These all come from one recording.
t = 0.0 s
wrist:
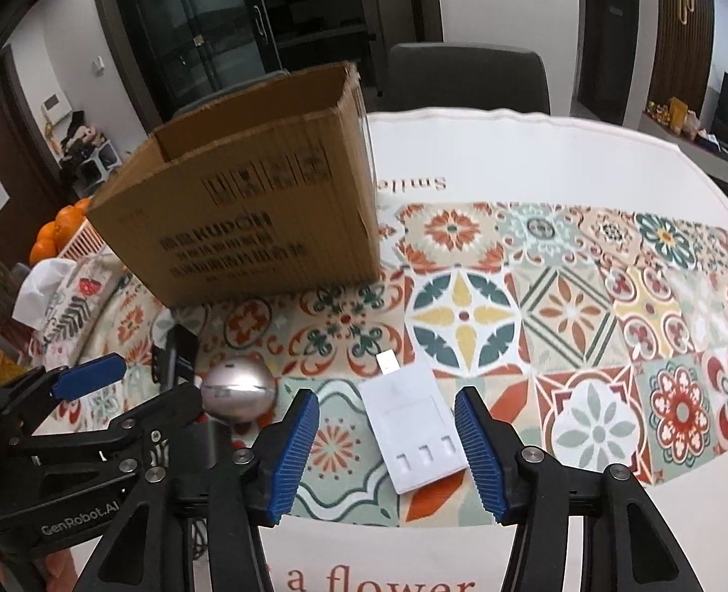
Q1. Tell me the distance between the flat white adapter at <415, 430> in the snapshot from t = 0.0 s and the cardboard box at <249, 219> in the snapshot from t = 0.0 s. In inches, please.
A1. Roughly 6.7 inches in a straight line.

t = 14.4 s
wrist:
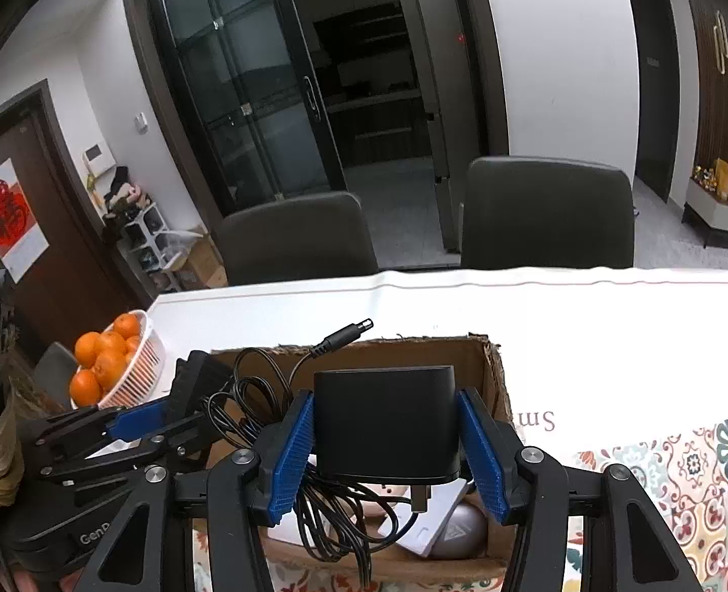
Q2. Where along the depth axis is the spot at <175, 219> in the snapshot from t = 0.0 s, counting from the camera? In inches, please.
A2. 7.6 inches.

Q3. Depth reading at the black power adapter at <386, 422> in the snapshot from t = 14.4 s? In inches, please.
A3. That's 4.1 inches.

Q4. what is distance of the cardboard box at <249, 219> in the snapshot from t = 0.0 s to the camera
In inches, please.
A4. The cardboard box at <249, 219> in the snapshot from t = 0.0 s sits about 7.8 inches away.

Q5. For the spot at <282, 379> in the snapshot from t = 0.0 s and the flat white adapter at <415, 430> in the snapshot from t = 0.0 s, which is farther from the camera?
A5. The spot at <282, 379> in the snapshot from t = 0.0 s lies farther out.

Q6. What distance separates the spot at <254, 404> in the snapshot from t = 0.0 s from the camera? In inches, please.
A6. Maybe 7.5 inches.

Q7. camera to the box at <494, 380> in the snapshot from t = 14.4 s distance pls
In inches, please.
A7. It's roughly 7.0 inches from the lens.

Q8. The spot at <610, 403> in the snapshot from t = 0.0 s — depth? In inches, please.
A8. Estimated at 6.3 inches.

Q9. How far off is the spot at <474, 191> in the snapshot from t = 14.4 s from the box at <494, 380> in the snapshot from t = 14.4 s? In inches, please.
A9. About 19.7 inches, straight-line.

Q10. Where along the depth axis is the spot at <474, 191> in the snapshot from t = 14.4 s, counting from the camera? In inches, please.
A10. 22.8 inches.

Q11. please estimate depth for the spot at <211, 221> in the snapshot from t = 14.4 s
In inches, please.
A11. The spot at <211, 221> in the snapshot from t = 14.4 s sits about 62.9 inches away.

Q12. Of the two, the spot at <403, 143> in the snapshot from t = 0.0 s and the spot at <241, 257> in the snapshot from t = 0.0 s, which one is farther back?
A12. The spot at <403, 143> in the snapshot from t = 0.0 s is further away.

